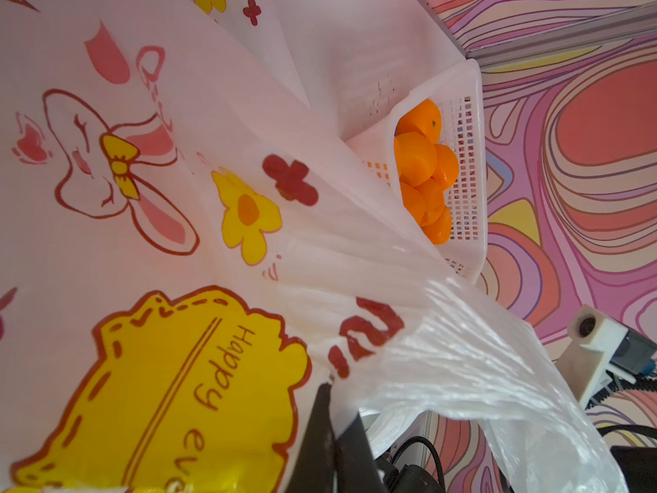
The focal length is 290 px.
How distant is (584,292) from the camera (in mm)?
552

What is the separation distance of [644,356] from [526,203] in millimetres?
437

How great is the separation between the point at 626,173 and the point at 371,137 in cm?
51.7

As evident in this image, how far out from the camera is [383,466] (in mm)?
492

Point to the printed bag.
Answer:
[136,160]

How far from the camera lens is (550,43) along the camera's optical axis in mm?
572

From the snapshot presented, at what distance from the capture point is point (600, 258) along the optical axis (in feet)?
1.760

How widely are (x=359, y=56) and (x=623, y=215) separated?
20.95 inches

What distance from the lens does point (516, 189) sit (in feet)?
2.066

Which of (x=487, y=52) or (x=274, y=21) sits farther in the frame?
(x=487, y=52)

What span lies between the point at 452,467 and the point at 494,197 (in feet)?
2.029

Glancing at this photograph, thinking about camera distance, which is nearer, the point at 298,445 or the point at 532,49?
the point at 298,445

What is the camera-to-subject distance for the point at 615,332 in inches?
9.84

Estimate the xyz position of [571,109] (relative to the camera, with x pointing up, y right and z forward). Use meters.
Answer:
(0.253, 0.477, 0.564)

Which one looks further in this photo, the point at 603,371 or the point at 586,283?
the point at 586,283

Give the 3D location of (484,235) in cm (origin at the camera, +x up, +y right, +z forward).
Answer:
(2.1, 29.6, 55.5)

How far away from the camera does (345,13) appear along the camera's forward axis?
0.365m

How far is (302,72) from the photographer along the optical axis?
331mm
